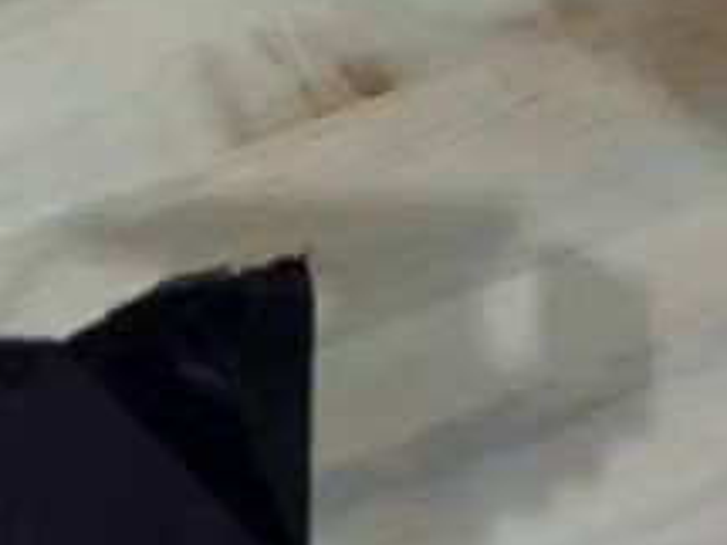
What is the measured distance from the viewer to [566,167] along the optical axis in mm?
525

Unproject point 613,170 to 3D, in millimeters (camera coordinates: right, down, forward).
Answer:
(106, -43, 527)

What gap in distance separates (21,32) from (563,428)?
11.07 inches

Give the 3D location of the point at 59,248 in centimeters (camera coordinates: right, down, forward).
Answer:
(-12.7, -1.0, 50.8)

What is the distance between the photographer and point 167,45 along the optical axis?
0.513 m

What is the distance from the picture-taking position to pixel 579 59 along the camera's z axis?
0.527 m

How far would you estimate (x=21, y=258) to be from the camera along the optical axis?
507mm

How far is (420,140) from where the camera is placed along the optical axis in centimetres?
52.0

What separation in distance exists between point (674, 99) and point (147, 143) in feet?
0.740

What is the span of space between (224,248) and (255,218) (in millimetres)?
18

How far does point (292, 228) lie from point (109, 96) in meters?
0.095

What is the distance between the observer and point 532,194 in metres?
0.524

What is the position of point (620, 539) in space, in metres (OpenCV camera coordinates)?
(0.106, 0.110, 0.524)

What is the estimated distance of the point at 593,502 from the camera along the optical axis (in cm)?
52.4

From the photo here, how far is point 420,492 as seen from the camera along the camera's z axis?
20.40 inches

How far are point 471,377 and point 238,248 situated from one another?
0.365 feet

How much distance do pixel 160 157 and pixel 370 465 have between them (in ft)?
0.509

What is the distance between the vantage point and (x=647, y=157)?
1.733ft
